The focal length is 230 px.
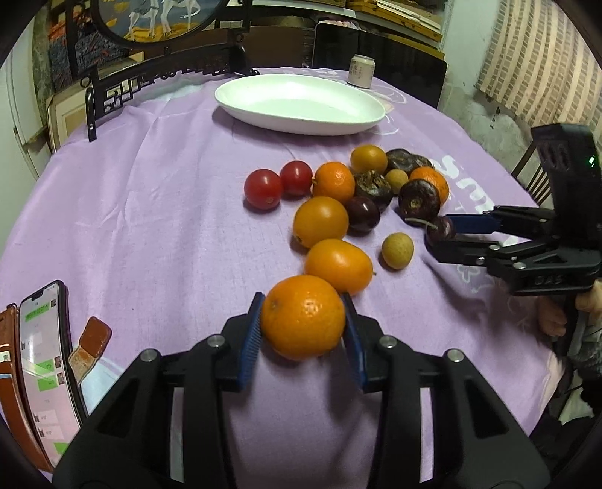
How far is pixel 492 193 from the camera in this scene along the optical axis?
0.258m

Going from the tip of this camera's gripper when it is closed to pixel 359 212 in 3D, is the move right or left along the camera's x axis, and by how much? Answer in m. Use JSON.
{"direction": "right", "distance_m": 0.041}

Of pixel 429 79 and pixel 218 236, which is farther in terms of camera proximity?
pixel 429 79

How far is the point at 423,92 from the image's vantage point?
1.213m

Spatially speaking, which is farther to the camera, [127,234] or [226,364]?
[127,234]

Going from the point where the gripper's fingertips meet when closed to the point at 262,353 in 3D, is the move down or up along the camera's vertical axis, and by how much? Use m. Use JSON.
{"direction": "down", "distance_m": 0.027}

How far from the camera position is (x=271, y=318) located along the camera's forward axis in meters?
0.095

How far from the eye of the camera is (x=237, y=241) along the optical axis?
0.516 ft

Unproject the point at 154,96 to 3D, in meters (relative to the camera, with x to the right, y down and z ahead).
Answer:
(-0.319, -0.309, 0.357)

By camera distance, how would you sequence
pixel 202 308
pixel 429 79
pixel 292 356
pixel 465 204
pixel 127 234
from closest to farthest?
pixel 292 356 → pixel 202 308 → pixel 127 234 → pixel 465 204 → pixel 429 79

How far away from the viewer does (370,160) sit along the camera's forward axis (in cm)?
20.2

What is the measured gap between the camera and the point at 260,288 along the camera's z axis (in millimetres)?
137

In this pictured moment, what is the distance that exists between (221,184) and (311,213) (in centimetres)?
9.7

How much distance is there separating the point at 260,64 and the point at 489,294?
4.096ft

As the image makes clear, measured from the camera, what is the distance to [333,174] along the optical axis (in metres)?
0.168

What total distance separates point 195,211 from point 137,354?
115 millimetres

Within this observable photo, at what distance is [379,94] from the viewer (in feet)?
1.542

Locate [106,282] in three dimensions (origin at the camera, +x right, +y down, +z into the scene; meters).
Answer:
(-0.139, 0.031, 0.119)

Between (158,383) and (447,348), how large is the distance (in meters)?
0.161

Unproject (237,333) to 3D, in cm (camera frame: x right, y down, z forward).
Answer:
(-2.6, 3.8, 8.5)

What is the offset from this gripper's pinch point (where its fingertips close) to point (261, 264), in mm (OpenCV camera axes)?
(-25, -18, 18)

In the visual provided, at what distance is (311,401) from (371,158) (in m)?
0.200

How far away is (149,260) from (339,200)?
0.478 ft

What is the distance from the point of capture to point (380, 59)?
5.091ft

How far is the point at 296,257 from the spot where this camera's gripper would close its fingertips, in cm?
3.4

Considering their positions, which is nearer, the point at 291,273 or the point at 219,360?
the point at 219,360

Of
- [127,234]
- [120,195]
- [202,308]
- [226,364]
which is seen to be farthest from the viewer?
[120,195]
